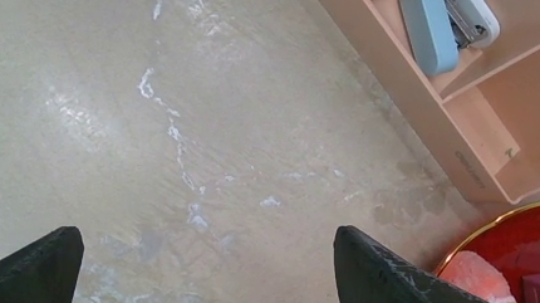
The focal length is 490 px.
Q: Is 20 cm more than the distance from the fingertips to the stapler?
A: nope
